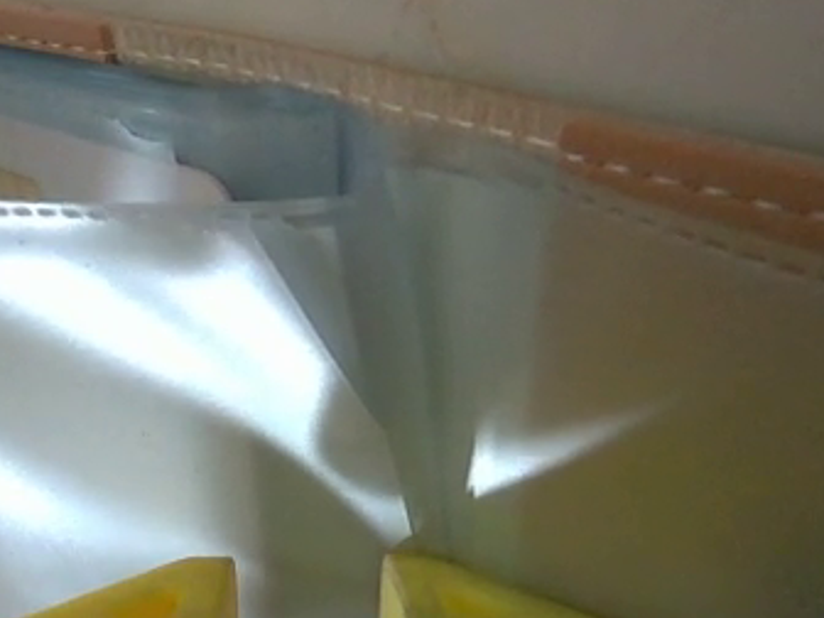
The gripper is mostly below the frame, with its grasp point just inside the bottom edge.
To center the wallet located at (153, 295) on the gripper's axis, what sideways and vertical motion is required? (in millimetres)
left by 15 mm, up by 29 mm
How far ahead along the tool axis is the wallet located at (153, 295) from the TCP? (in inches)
0.4 in
